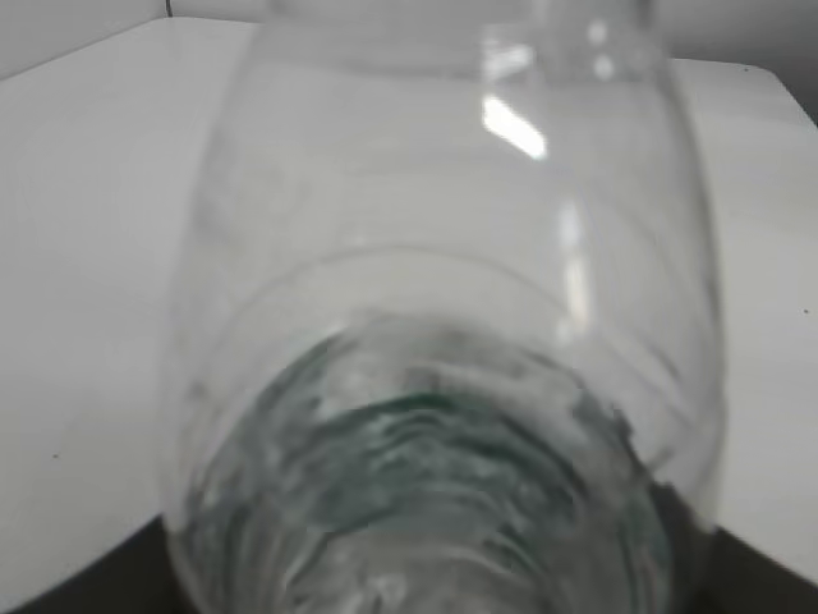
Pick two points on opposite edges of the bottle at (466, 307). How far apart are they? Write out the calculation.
True size ≈ 21.9 cm
Endpoints: (173, 307), (718, 307)
Apparent size = 718 - 173 = 545 px
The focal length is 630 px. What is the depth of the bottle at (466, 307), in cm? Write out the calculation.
Distance from the camera = focal length * true size / apparent size = 630 * 21.9 / 545 = 25.3 cm
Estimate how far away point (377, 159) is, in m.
0.35
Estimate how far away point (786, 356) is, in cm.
23.2
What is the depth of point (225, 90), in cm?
45.4
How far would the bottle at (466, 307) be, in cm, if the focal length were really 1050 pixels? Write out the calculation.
Distance from the camera = focal length * true size / apparent size = 1050 * 21.9 / 545 = 42.2 cm
